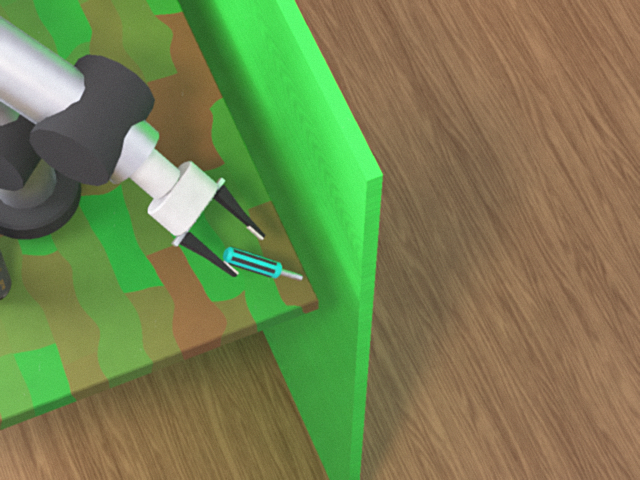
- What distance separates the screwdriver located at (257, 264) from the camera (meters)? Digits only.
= 2.10
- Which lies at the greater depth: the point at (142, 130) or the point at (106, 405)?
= point at (106, 405)
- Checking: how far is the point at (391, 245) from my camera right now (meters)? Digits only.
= 3.27
